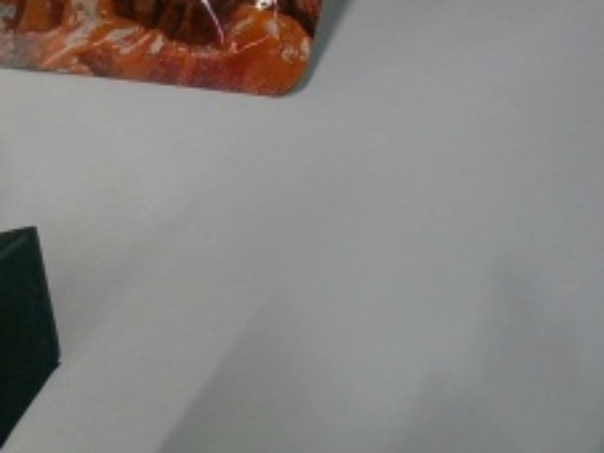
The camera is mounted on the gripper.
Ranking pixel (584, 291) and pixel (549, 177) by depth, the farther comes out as pixel (549, 177).
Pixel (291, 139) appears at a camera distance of 174mm.
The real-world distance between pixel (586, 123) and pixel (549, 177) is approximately 24mm.
